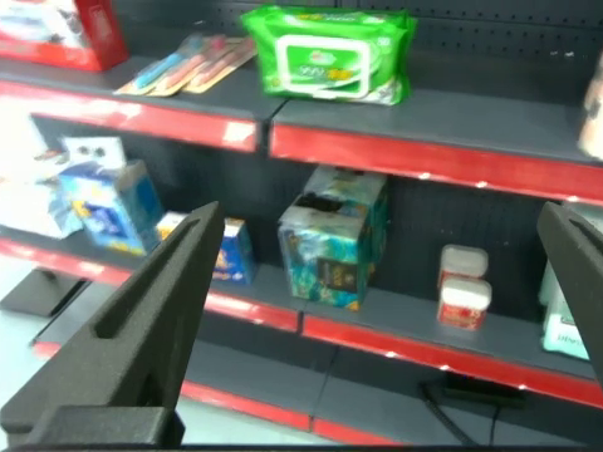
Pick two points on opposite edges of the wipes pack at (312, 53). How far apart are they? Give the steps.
Physical span ≈ 18.5 cm
Edges: (257, 51), (404, 58)
Span in the image = √((404 − 257)² + (58 − 51)²) = 147 px
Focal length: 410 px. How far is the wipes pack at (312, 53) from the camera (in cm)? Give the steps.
Depth = focal length × physical span ÷ span in the image = 410 × 18.5 ÷ 147 = 51.6 cm
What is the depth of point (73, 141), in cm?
78.7
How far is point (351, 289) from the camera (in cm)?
73.3
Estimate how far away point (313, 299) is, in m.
0.779
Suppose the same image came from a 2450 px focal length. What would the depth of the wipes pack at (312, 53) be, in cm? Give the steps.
Depth = focal length × physical span ÷ span in the image = 2450 × 18.5 ÷ 147 = 308.3 cm
